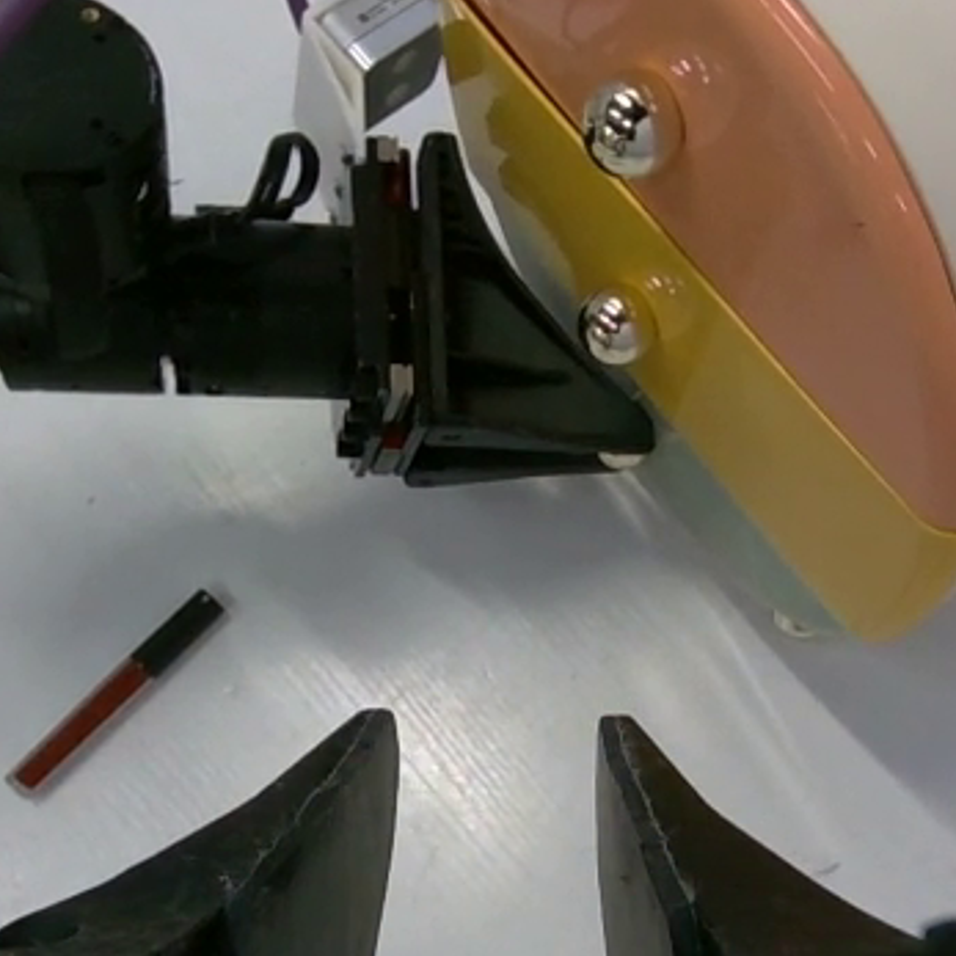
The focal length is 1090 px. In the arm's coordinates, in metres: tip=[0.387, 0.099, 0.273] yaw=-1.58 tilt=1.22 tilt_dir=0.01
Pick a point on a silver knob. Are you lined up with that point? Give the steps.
Silver knob: at (610, 326)
Where the gripper would land, going straight down: (567, 900)
Error right in the image ≈ 0.019 m
Error up in the image ≈ 0.143 m
Image right, in the arm's axes = (cos(yaw), sin(yaw)) = (cos(-1.58), sin(-1.58)) = (-0.009, -1.000)
Image up, in the arm's axes = (-sin(yaw), cos(yaw)) = (1.000, -0.009)
Move = error right * image right + error up * image up = 0.019 * (-0.009, -1.000) + 0.143 * (1.000, -0.009) = (0.143, -0.020) m
Goal = tip + move = (0.387, 0.099) + (0.143, -0.020) = (0.530, 0.079) m
Length of the move = sqrt(0.143^2 + (-0.020)^2) = 0.144 m
Lined up (within 0.02 m)? 0.144 >= 0.02, so no
